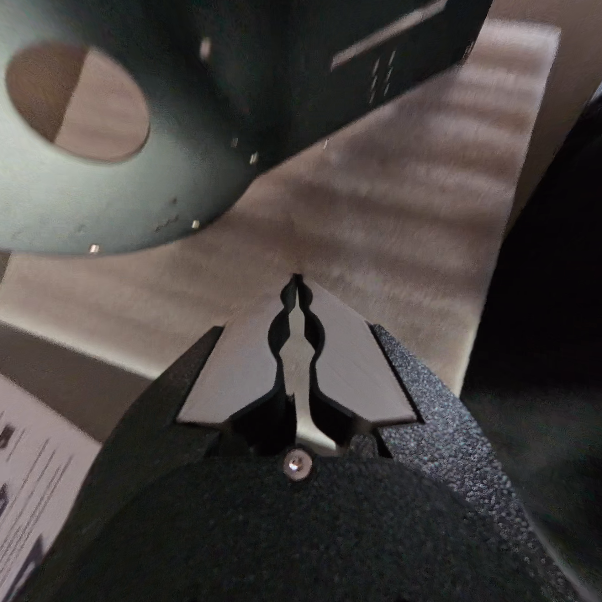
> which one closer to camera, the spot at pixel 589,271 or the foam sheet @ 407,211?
The spot at pixel 589,271.
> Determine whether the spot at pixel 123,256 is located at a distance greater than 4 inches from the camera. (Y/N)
Y.
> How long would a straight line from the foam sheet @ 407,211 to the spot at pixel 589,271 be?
Roughly 3.4 inches.
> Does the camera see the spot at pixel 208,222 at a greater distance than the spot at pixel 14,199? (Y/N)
Y.
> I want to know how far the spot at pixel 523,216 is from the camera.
Roughly 5.9 inches.
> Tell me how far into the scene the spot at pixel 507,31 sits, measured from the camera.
Roughly 6.2 inches.
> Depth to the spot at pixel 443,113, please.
Roughly 6.2 inches.
